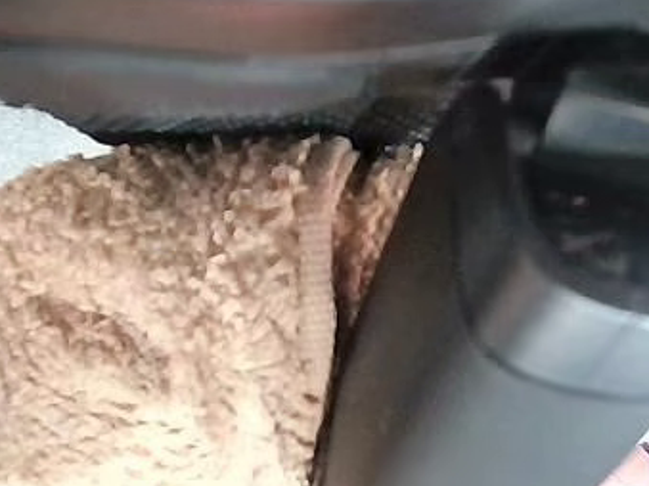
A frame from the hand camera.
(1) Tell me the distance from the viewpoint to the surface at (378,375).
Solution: about 3 inches
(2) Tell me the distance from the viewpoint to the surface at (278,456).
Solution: about 3 inches
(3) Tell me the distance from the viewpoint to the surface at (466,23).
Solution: about 2 inches
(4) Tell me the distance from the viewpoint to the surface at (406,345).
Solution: about 3 inches
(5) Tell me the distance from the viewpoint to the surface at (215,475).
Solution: about 3 inches
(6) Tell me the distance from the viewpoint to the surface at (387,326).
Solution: about 3 inches
